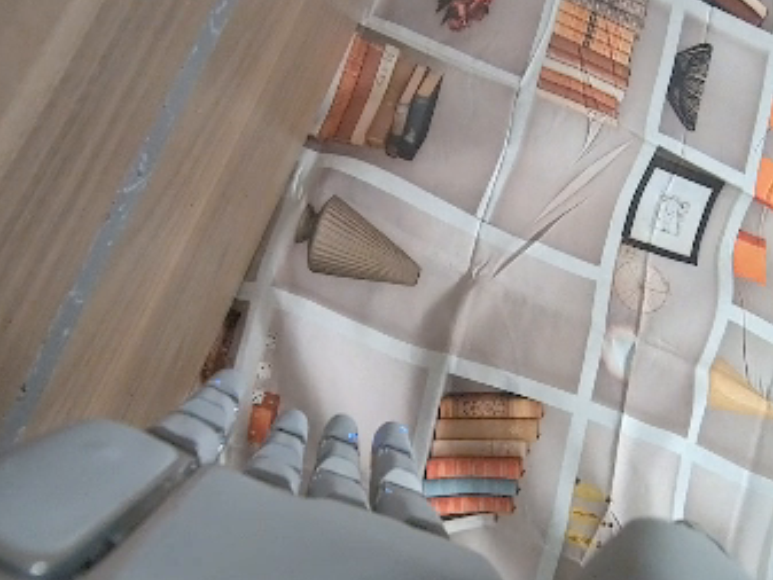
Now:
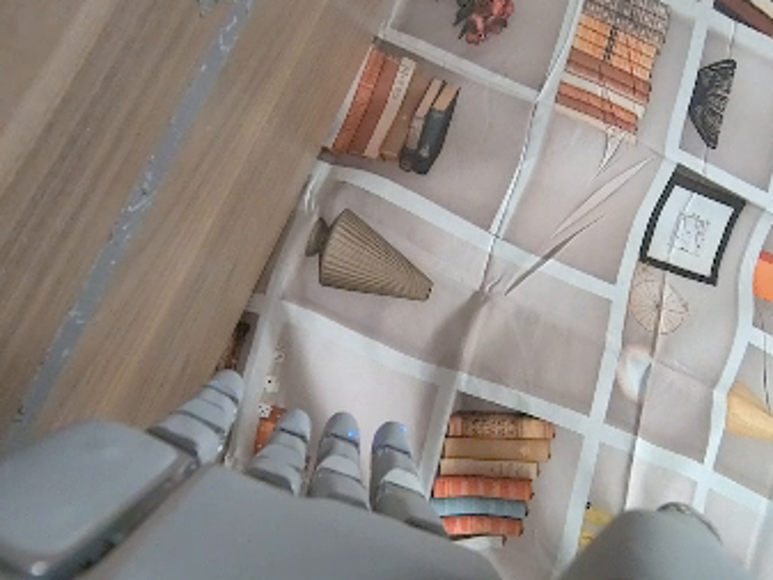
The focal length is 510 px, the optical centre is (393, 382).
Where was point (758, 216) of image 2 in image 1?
[735, 197]
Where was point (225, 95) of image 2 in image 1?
[216, 78]
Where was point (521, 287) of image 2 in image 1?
[508, 270]
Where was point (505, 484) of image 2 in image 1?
[496, 463]
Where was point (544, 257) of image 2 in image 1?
[530, 241]
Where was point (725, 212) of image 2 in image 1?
[705, 193]
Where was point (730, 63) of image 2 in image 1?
[706, 47]
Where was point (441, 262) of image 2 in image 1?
[429, 247]
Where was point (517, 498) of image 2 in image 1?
[508, 476]
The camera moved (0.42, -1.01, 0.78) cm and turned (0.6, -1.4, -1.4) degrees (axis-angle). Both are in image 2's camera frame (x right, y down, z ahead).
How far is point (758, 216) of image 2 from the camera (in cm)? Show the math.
Match in image 1: (735, 197)
Lens distortion: small, but non-square pixels can throw off triangulation
Depth by eye ≈ 60.6 cm
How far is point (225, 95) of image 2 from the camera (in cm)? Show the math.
Match in image 1: (216, 78)
Lens distortion: small, but non-square pixels can throw off triangulation
Depth by eye ≈ 28.0 cm
